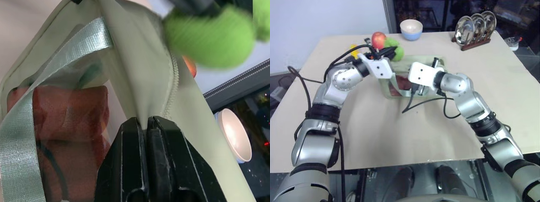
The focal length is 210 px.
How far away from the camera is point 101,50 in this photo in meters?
0.11

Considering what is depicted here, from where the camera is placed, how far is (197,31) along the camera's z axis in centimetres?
11.1

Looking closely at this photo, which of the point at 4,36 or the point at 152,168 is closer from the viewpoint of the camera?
the point at 152,168

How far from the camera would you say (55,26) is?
146 mm

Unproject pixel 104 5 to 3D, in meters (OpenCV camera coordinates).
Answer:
(-0.016, -0.051, 0.110)

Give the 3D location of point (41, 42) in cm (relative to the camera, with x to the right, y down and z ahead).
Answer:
(-7.1, -4.5, 15.4)

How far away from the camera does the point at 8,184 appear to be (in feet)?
0.36

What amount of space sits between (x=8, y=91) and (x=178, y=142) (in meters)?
0.17

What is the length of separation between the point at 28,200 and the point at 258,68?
0.77 metres

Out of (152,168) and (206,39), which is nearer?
(152,168)

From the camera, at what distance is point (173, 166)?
2.48 inches

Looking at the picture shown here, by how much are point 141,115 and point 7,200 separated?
0.294 feet

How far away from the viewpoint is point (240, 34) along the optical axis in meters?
0.11

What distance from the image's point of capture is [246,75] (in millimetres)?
716

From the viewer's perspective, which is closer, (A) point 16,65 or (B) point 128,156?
(B) point 128,156

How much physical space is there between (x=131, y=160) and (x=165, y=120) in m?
0.03

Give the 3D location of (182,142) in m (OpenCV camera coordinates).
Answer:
(0.016, 0.014, 0.072)

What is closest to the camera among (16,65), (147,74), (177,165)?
(177,165)

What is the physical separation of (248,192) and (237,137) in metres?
0.46

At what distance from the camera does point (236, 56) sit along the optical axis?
110mm

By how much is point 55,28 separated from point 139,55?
8.0 cm

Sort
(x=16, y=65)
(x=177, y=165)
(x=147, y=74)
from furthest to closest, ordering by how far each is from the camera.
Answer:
(x=16, y=65) > (x=147, y=74) > (x=177, y=165)

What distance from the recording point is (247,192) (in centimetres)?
12.6
